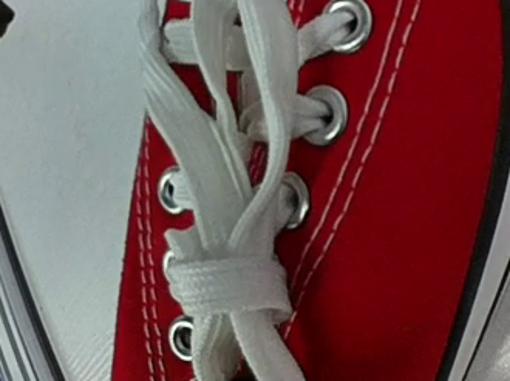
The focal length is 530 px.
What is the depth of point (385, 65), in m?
0.079
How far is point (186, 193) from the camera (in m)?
0.102
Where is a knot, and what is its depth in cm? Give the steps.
Position in the image: (246, 281)
Edge pixels: (170, 289), (286, 289)
Span in the image = 286 − 170 = 116 px
True span ≈ 1.9 cm
Depth = focal length × true span ÷ span in the image = 530 × 1.9 ÷ 116 = 8.7 cm
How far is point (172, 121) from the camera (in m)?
0.098
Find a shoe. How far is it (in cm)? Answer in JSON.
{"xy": [353, 48], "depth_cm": 8.2}
